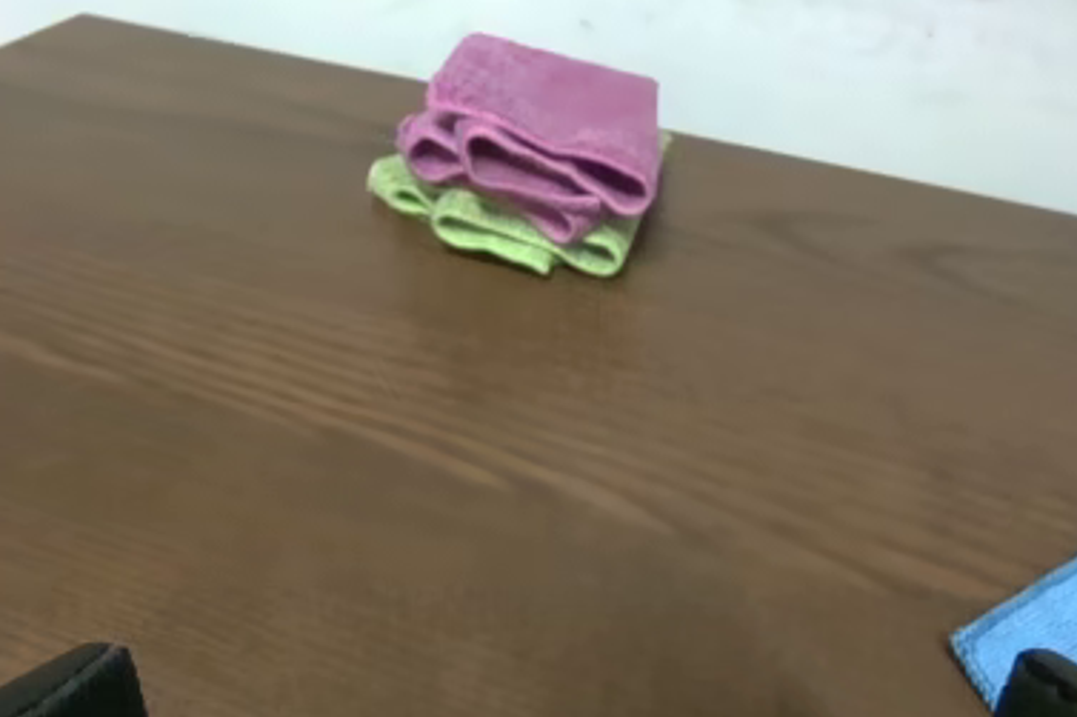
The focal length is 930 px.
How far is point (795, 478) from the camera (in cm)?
35.8
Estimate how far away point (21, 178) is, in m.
0.49
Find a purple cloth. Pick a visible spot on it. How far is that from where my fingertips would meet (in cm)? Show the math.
Where the fingertips would meet: pixel (551, 697), depth ≈ 9.5 cm
Purple cloth: pixel (538, 129), depth ≈ 42.6 cm
Forward = object depth - fingertip depth = 42.6 - 9.5 = 33.1 cm
Right of the fingertips ≈ -0.9 cm
Down from the fingertips ≈ -14.3 cm
Distance = √(forward² + right² + down²) = √(33.1² + (-0.9)² + (-14.3)²) = 36.1 cm
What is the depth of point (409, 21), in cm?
67.0
